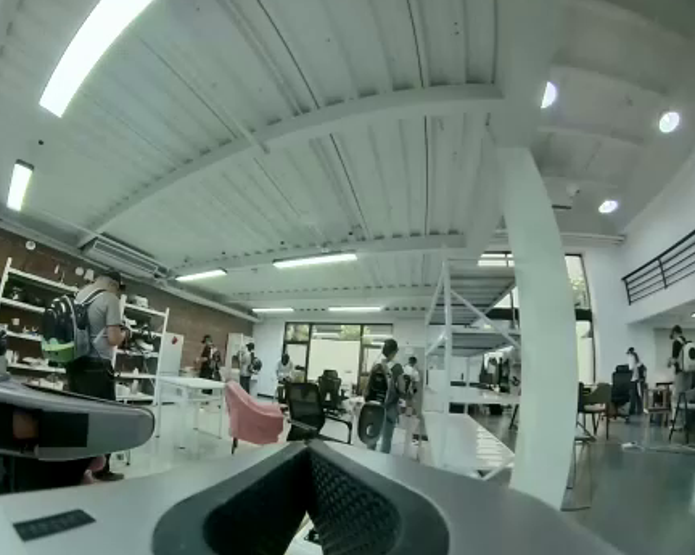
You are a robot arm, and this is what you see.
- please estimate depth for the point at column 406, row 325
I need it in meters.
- Close to 5.159 meters.
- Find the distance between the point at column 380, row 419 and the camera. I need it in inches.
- The camera is 96.4 inches from the point at column 380, row 419.
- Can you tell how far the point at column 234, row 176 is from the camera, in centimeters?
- Close to 224.3 centimeters.
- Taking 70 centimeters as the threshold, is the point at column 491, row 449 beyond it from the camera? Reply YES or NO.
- YES
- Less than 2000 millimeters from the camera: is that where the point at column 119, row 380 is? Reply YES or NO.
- NO
